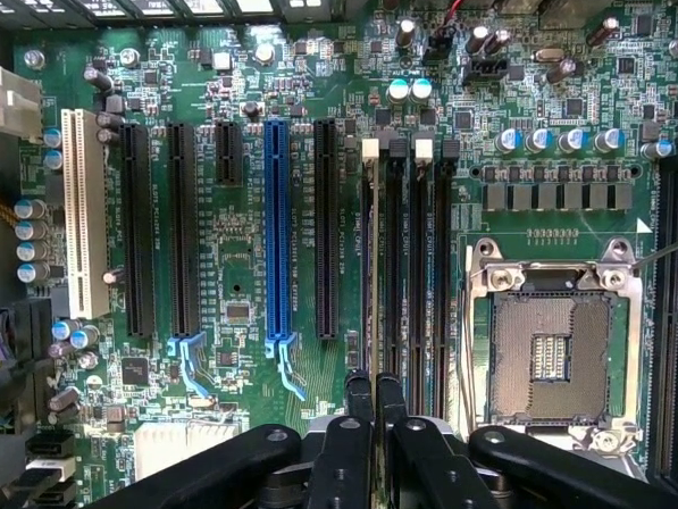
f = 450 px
[INFO] the ram at 369,263 depth (from camera): 19.1 centimetres.
[INFO] the empty processor socket at 550,348 depth (from camera): 19.2 centimetres.
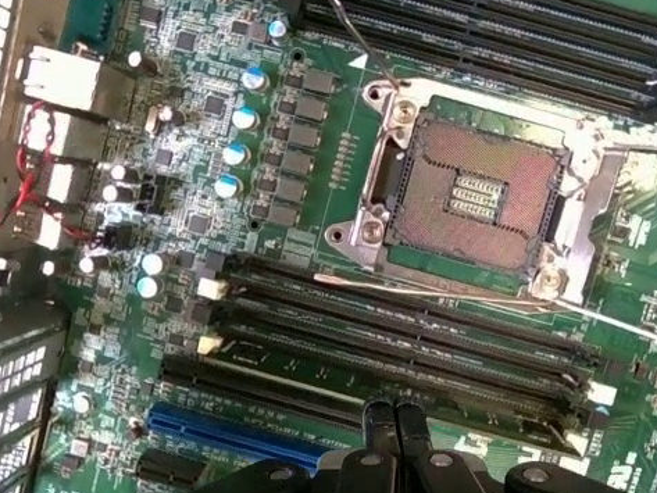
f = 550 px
[INFO] the empty CPU socket at 472,199 depth (from camera): 20.7 centimetres.
[INFO] pixel 618,179 depth (from camera): 18.9 centimetres.
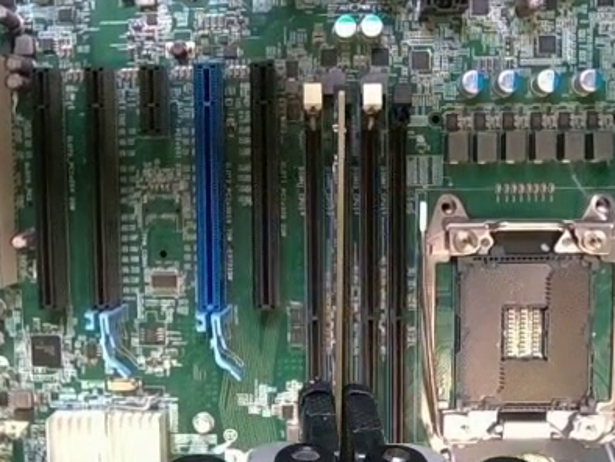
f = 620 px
[INFO] pixel 298,33 depth (from camera): 22.7 centimetres.
[INFO] the empty processor socket at 519,320 depth (from camera): 23.1 centimetres.
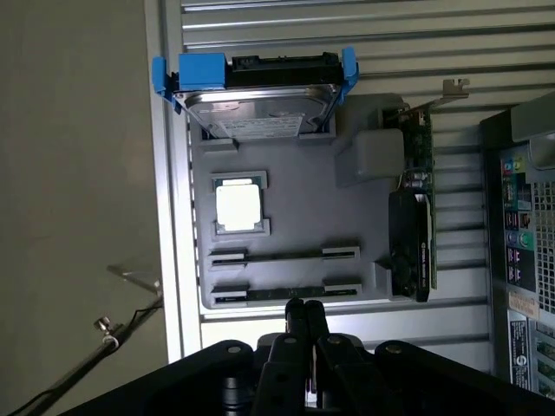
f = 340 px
[INFO] the hard drive at 252,100 depth (from camera): 20.4 centimetres.
[INFO] pixel 384,305 depth (from camera): 35.6 centimetres.
